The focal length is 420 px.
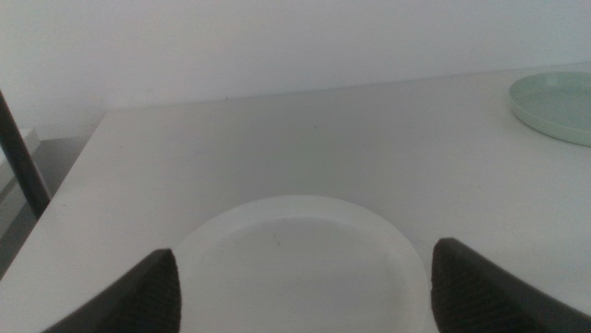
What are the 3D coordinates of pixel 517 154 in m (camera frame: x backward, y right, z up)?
(-0.438, 0.232, 0.012)

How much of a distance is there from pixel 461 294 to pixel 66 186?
0.446 meters

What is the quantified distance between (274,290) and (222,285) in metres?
0.040

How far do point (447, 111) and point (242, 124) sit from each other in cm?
26.5

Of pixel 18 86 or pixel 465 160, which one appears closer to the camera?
pixel 465 160

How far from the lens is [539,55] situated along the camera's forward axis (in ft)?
2.096

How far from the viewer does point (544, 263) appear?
30.6 centimetres

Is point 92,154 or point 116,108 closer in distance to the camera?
point 92,154

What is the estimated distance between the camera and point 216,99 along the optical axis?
0.620 m

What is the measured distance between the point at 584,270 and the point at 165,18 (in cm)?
53.0

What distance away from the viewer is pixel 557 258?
1.011 ft

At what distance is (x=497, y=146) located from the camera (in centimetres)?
45.6

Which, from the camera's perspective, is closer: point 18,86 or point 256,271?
point 256,271

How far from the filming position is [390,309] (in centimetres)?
27.8

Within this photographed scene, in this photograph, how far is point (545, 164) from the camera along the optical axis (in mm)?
421

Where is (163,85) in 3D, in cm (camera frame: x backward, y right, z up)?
(-60.0, -18.7, 11.5)

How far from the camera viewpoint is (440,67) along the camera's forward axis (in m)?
0.633
